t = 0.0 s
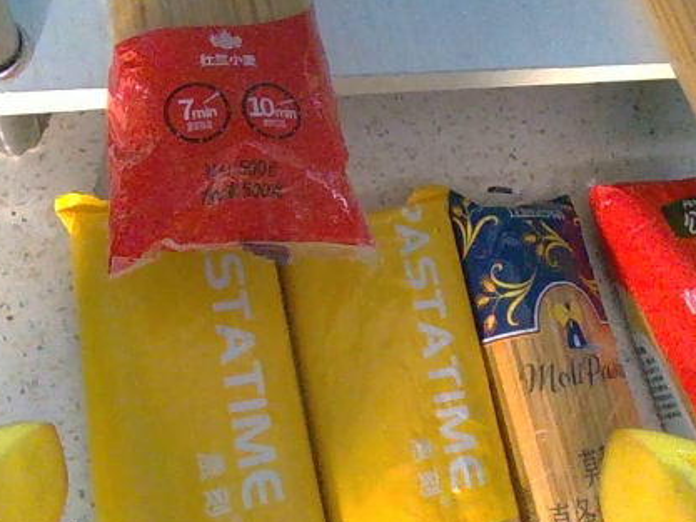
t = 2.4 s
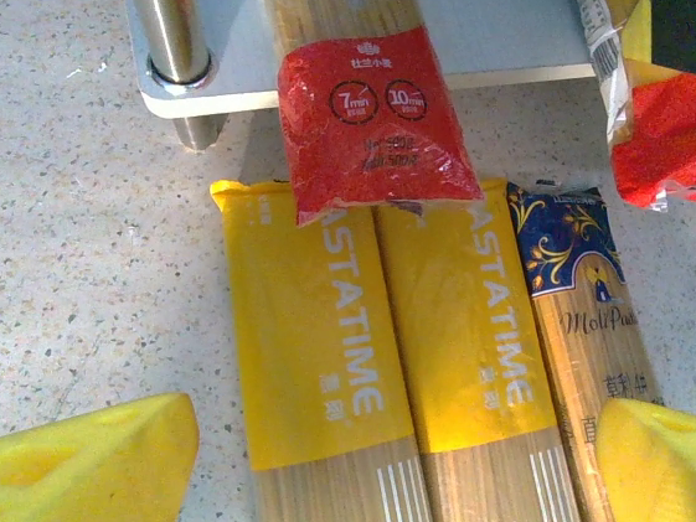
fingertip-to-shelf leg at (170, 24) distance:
181 mm
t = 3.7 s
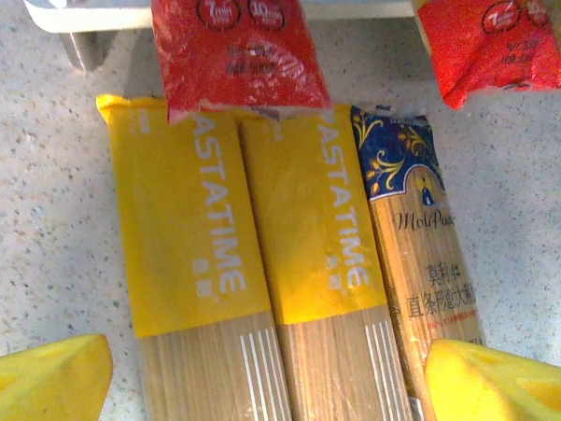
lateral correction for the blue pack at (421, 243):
106 mm to the right
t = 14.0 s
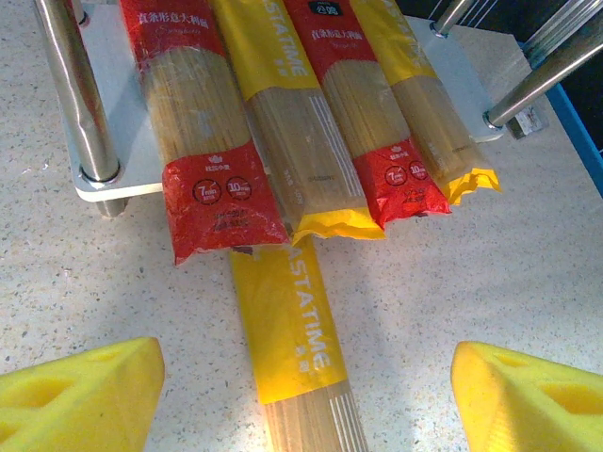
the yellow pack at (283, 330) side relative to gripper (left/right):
left
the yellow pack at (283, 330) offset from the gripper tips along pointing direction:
175 mm
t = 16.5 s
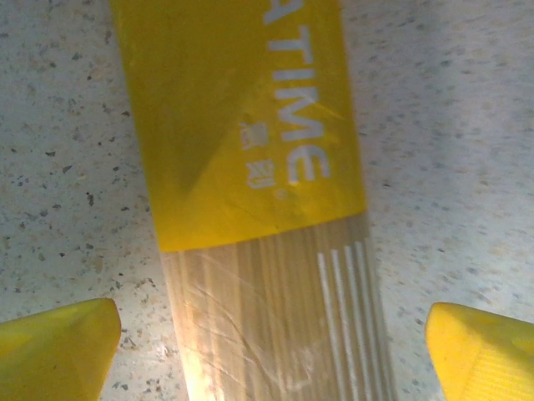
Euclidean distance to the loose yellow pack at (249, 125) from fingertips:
61 mm
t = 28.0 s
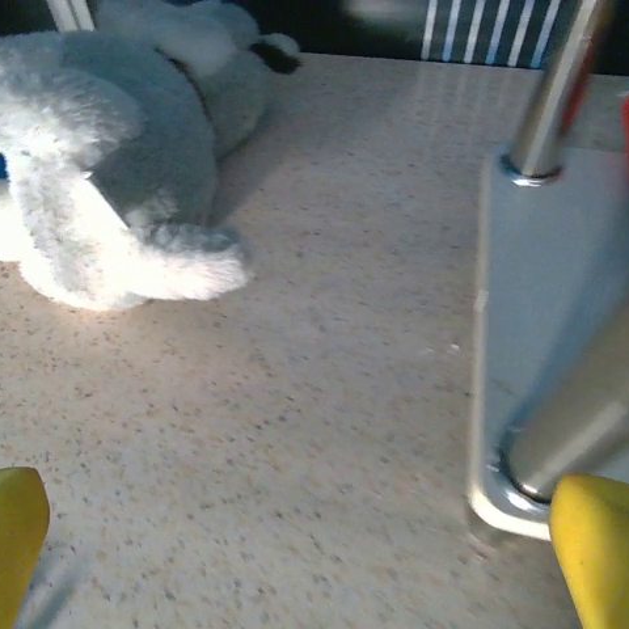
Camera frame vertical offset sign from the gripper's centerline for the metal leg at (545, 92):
up
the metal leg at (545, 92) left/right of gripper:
right
